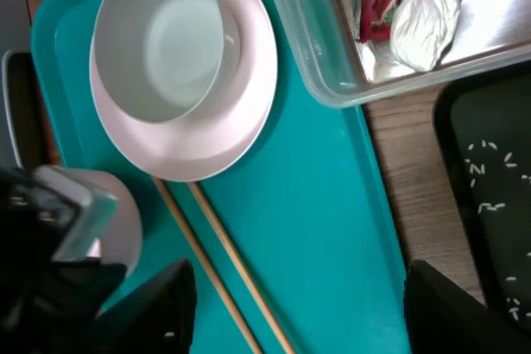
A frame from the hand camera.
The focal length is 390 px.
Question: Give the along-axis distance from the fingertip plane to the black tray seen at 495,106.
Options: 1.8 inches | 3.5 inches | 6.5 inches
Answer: 6.5 inches

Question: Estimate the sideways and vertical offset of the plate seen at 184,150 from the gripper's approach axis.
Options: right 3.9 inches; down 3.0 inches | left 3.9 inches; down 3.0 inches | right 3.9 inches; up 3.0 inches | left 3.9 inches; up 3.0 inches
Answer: left 3.9 inches; down 3.0 inches

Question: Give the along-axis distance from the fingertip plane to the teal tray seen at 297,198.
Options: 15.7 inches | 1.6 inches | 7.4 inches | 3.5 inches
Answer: 7.4 inches

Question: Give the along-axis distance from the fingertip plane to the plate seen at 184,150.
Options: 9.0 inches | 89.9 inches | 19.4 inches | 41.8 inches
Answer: 9.0 inches

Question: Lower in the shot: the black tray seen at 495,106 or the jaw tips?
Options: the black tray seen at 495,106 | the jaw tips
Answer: the jaw tips

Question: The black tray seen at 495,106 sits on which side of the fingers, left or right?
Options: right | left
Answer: right

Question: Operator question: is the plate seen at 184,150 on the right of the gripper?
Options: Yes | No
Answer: No

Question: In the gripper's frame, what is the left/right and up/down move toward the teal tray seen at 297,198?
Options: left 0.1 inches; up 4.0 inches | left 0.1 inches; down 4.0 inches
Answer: left 0.1 inches; down 4.0 inches

